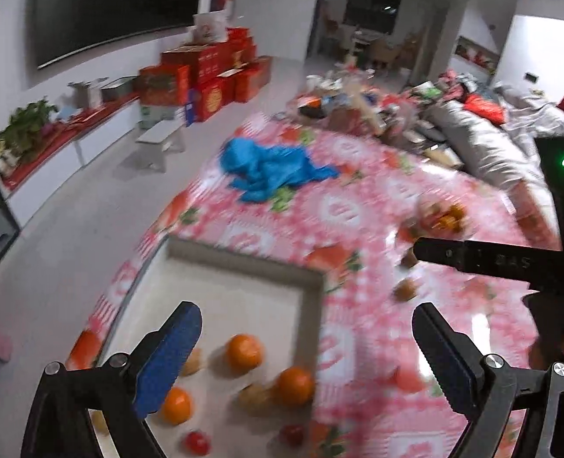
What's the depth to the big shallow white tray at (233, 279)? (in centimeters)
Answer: about 32.8 centimeters
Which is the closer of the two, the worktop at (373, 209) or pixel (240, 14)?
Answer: the worktop at (373, 209)
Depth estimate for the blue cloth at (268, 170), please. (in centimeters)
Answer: about 46.2 centimeters
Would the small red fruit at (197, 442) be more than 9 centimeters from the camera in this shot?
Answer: yes
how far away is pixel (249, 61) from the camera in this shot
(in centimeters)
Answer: about 244.1 centimeters
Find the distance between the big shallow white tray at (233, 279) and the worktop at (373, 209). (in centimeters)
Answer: about 28.3 centimeters
